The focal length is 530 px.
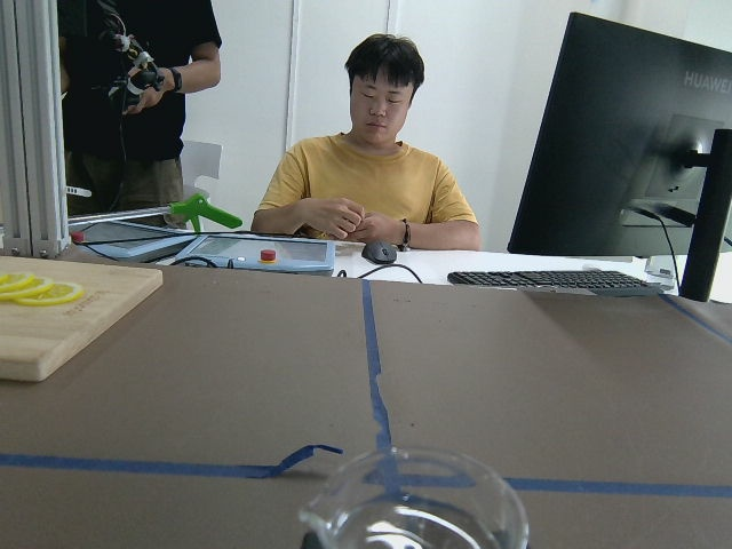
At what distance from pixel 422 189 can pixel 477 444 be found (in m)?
1.199

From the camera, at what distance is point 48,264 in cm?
56.8

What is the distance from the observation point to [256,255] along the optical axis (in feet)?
3.423

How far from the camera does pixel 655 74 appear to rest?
71.3 centimetres

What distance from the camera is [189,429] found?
1.092ft

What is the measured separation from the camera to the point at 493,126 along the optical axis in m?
2.506

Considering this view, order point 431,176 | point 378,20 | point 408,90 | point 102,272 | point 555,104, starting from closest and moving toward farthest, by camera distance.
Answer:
point 102,272 → point 555,104 → point 408,90 → point 431,176 → point 378,20

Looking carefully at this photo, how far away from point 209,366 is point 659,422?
0.345 m

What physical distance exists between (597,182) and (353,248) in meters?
0.659

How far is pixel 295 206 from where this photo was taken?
4.130ft

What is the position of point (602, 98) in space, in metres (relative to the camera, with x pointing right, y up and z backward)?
(0.308, 0.228, -0.693)

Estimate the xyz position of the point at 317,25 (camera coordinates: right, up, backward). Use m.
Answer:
(-0.221, 1.092, -2.335)

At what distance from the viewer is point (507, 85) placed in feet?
8.079

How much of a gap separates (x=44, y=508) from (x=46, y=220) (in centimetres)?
45.5

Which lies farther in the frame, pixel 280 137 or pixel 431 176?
pixel 280 137

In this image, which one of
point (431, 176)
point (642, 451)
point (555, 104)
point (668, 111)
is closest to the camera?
point (642, 451)

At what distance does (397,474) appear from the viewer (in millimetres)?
300

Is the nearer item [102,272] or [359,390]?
[359,390]

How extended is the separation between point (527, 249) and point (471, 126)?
188.6cm

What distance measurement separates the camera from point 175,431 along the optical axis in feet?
1.079

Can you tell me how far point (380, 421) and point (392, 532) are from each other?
0.111m

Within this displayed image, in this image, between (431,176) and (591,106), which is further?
(431,176)

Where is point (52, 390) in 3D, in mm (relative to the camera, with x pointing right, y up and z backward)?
(-216, -81, -362)
